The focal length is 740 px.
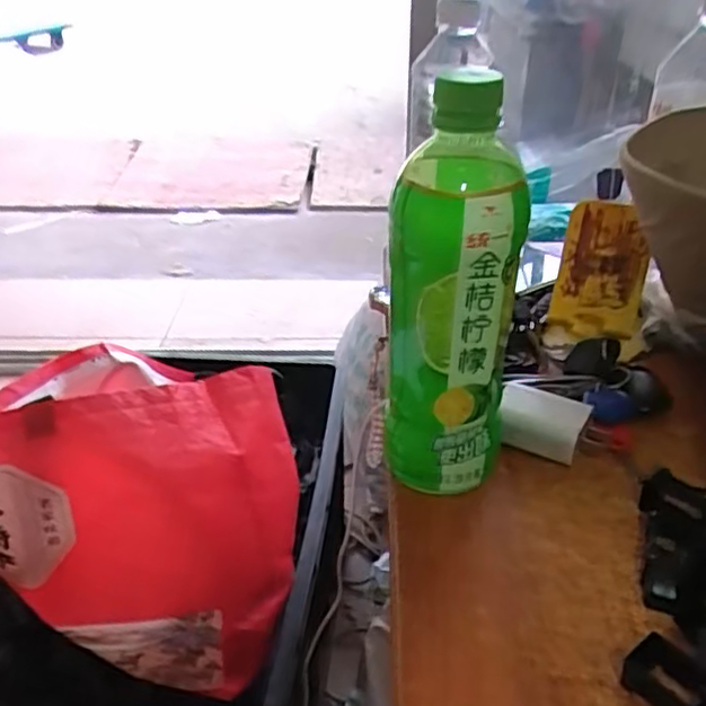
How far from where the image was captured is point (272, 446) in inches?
28.96

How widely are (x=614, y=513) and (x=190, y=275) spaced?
179.5cm

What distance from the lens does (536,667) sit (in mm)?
316

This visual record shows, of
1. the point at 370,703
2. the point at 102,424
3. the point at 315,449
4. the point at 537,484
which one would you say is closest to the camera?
the point at 537,484

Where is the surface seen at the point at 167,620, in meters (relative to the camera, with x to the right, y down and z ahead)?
(-0.160, 0.232, 0.641)

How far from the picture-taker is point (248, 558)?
67.6cm

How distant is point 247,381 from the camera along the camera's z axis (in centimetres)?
73.5

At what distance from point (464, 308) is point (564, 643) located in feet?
0.508

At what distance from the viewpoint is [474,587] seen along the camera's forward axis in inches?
13.94

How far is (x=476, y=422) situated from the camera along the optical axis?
377 mm

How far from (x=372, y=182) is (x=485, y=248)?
2342 mm

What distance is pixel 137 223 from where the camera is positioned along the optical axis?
2348 millimetres

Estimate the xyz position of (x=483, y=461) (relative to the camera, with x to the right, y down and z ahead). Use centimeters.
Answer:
(6.9, 5.7, 39.0)

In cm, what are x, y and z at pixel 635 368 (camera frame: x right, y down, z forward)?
(18.8, 1.0, 49.4)

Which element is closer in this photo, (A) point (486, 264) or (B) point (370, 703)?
(A) point (486, 264)

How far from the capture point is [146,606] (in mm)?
636

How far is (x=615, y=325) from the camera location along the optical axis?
20.05 inches

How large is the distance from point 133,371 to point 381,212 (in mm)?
1818

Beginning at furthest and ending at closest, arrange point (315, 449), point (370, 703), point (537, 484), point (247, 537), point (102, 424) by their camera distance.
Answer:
point (315, 449) > point (370, 703) > point (247, 537) > point (102, 424) > point (537, 484)

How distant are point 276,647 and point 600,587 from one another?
1.323ft

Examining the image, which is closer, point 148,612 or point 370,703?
point 148,612

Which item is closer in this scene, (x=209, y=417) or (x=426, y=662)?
(x=426, y=662)

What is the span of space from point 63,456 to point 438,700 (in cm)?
39.2
